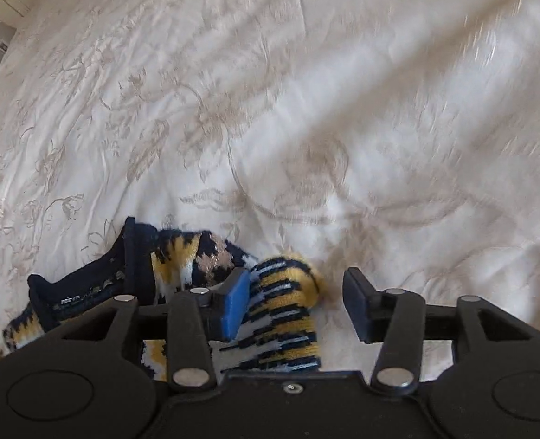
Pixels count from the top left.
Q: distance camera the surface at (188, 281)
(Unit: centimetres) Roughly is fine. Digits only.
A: 20
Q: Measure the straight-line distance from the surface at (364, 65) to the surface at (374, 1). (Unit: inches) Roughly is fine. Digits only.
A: 3
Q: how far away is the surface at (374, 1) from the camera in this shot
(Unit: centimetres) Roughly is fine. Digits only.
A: 22
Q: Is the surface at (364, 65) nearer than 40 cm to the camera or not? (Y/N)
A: Y
